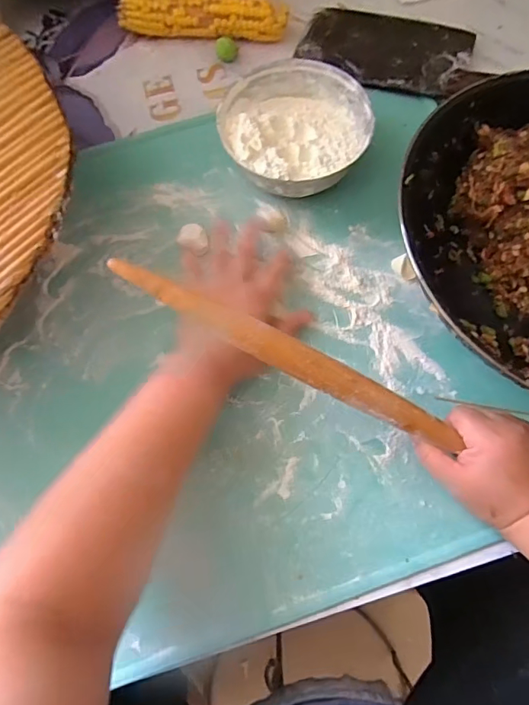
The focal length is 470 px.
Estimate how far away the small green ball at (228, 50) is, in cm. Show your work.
Edge pixels: (226, 36), (226, 63)
Actual size ≈ 3.1 cm
Size in the image = 63 − 36 = 27 px
Depth = focal length × actual size ÷ size in the image = 470 × 3.1 ÷ 27 = 54.0 cm
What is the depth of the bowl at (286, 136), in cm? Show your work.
Edge pixels: (216, 127), (374, 127)
Actual size ≈ 15.7 cm
Size in the image = 374 − 216 = 158 px
Depth = focal length × actual size ÷ size in the image = 470 × 15.7 ÷ 158 = 46.7 cm
